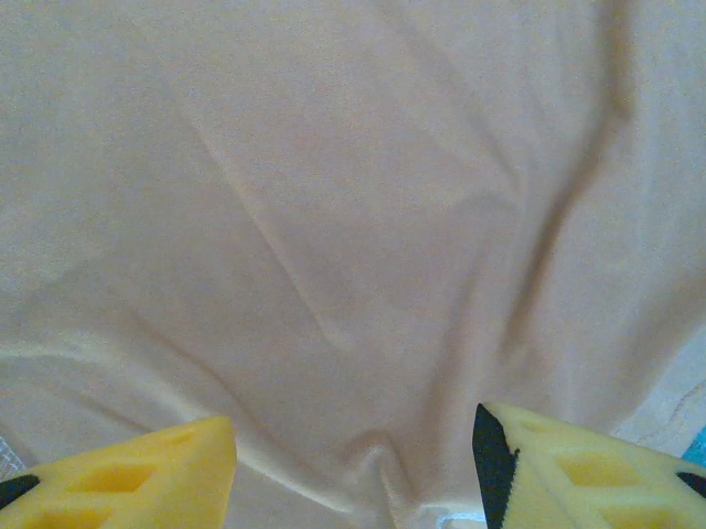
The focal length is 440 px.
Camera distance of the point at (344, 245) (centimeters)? 13.6
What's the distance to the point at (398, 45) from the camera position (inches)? 5.2
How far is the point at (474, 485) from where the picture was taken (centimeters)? 16.0
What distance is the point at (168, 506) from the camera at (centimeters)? 6.3
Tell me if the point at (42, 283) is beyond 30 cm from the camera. no
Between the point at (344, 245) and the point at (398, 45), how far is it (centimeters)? 6.3
